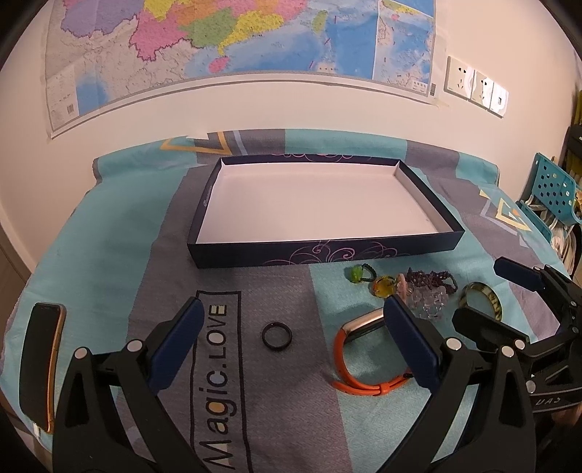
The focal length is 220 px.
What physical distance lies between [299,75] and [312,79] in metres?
0.023

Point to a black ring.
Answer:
(277, 337)

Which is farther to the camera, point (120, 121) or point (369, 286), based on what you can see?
point (120, 121)

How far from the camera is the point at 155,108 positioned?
31.7 centimetres

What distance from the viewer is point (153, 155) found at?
0.357 metres

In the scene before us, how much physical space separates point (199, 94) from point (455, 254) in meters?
0.472

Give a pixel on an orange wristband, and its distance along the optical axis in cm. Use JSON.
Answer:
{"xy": [342, 360], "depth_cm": 13.0}

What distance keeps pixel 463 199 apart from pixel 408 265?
9.25 inches

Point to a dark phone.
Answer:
(40,364)

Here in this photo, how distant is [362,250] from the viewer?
20.2 centimetres

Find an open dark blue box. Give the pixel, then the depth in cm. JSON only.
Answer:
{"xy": [327, 251], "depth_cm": 19.8}

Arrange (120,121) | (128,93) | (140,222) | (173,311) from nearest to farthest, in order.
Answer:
(173,311) < (140,222) < (128,93) < (120,121)

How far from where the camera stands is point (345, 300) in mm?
181

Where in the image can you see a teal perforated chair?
[549, 186]

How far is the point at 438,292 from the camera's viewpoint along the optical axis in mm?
168

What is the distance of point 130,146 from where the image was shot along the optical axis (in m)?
0.355

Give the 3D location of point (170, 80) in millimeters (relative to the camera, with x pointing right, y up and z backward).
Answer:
(-223, 280, -288)

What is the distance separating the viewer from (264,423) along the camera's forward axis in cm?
10.5

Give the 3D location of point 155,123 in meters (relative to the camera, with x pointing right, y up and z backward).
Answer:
(-0.269, 0.218, -0.338)

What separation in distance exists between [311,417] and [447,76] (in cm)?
58.7

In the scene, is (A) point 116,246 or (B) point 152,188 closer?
(A) point 116,246

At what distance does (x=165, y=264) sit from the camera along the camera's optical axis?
198 millimetres
